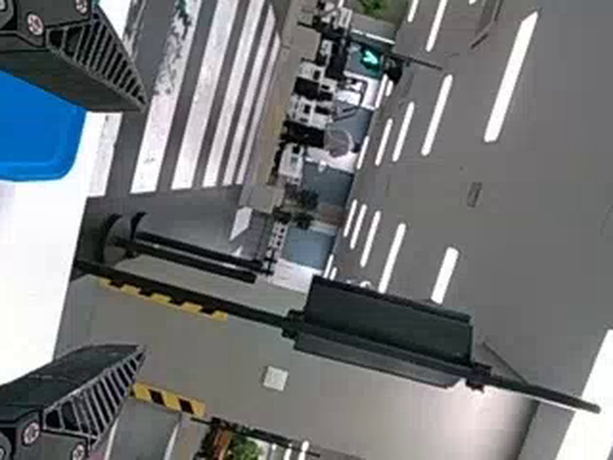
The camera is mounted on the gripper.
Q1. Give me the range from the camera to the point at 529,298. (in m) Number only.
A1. 2.79

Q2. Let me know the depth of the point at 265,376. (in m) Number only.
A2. 2.37

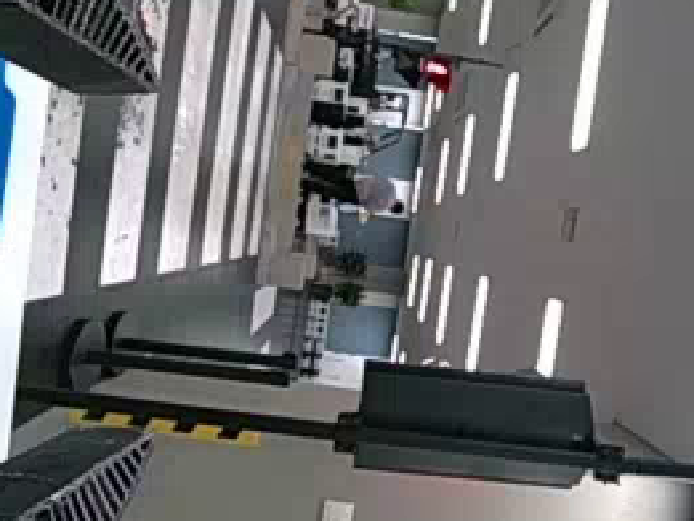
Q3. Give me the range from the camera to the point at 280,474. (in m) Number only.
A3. 2.34

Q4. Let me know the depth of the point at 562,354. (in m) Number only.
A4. 4.03

